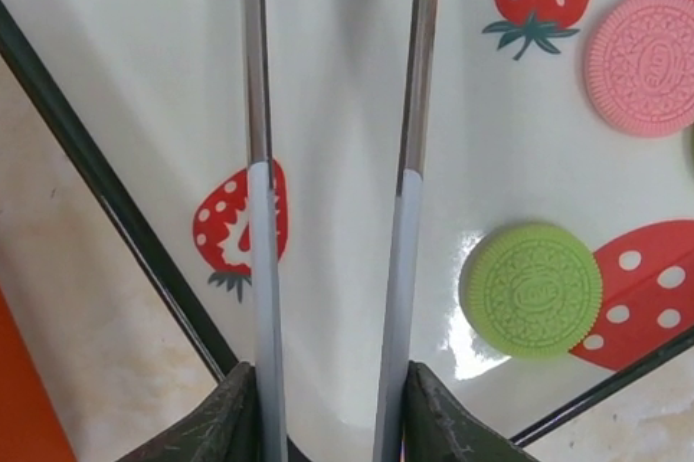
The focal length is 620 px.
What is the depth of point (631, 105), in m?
0.199
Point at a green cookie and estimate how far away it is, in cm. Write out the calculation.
Position in the image: (533, 279)
Endpoints: (483, 241), (581, 339)
Size in pixels = √((581 − 483)² + (339 − 241)²) = 139 px
True size ≈ 4.6 cm
Distance from the camera = focal length × true size ÷ size in pixels = 620 × 4.6 ÷ 139 = 20.5 cm
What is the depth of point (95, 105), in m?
0.193
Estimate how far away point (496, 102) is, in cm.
20.1
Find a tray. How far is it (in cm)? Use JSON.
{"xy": [113, 20], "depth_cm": 18.9}
